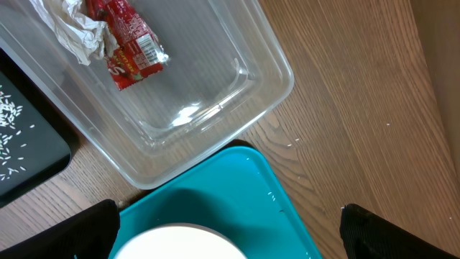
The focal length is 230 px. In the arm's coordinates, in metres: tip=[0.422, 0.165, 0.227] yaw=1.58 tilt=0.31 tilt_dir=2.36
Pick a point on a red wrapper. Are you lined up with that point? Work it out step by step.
Red wrapper: at (138, 60)
Spot straight below the gripper: (192, 114)
Error right in the picture: about -0.060 m
Error up in the picture: about 0.069 m
Picture right, in the arm's axes = (cos(yaw), sin(yaw)) = (cos(1.58), sin(1.58)) = (-0.009, 1.000)
Picture up, in the arm's axes = (-sin(yaw), cos(yaw)) = (-1.000, -0.009)
Move = error right * picture right + error up * picture up = -0.060 * (-0.009, 1.000) + 0.069 * (-1.000, -0.009) = (-0.068, -0.061) m
Target = tip + move = (0.422, 0.165) + (-0.068, -0.061) = (0.354, 0.104) m
Distance to move = sqrt((-0.068)^2 + (-0.061)^2) = 0.091 m
Lined up (within 0.02 m)? 0.091 >= 0.02, so no
